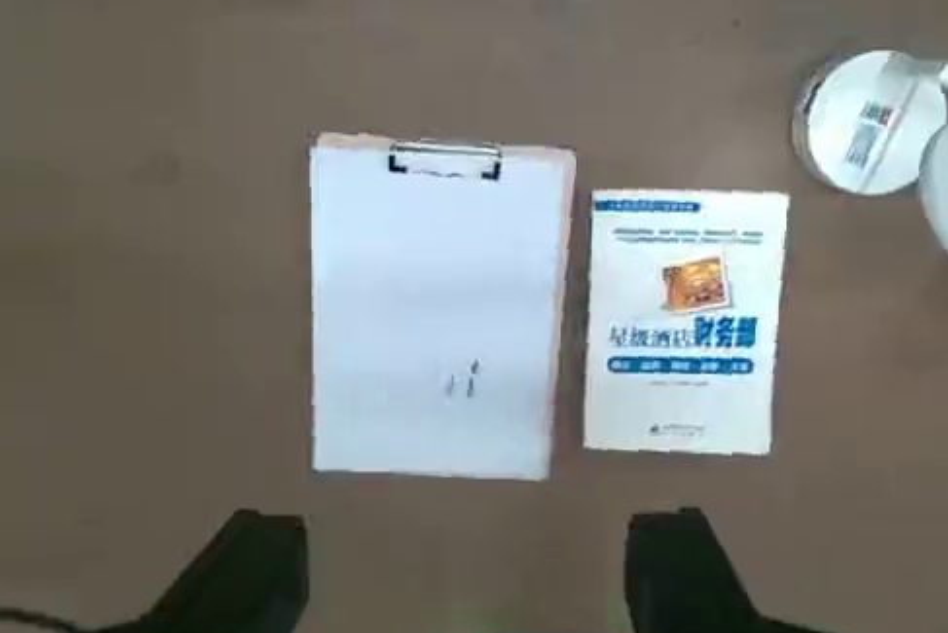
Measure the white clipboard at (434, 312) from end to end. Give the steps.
True size ≈ 30.9 cm
Edges: (428, 475), (442, 142)
Apparent size = √((442 - 428)² + (475 - 142)²) = 333 px
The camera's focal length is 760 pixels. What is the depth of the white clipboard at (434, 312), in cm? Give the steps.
Distance from the camera = focal length × true size / apparent size = 760 × 30.9 / 333 = 70.5 cm
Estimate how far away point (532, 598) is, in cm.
74.8
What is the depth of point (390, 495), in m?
0.720
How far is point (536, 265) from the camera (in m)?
0.666
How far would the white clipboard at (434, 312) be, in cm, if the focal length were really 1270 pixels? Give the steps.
Distance from the camera = focal length × true size / apparent size = 1270 × 30.9 / 333 = 117.8 cm
